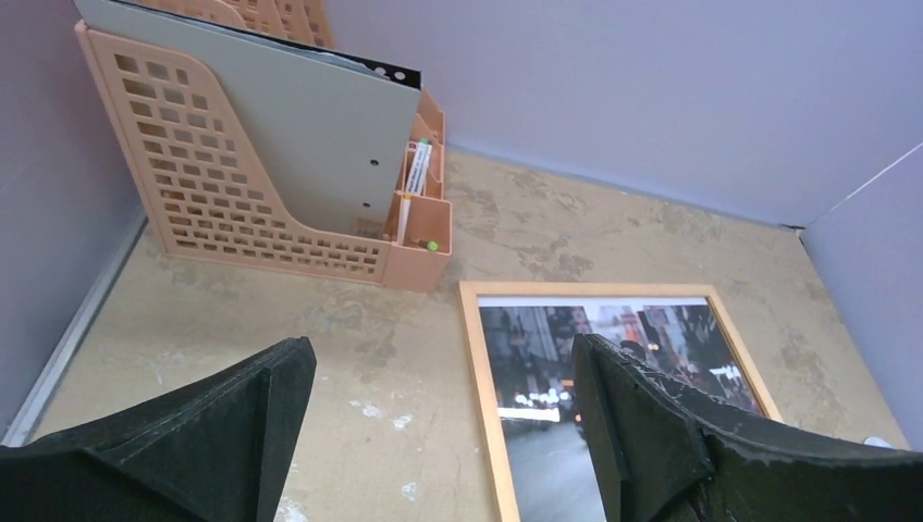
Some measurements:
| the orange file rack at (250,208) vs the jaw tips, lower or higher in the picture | Higher. |
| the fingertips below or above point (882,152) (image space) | Below. |
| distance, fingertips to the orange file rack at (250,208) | 39.5 cm. |
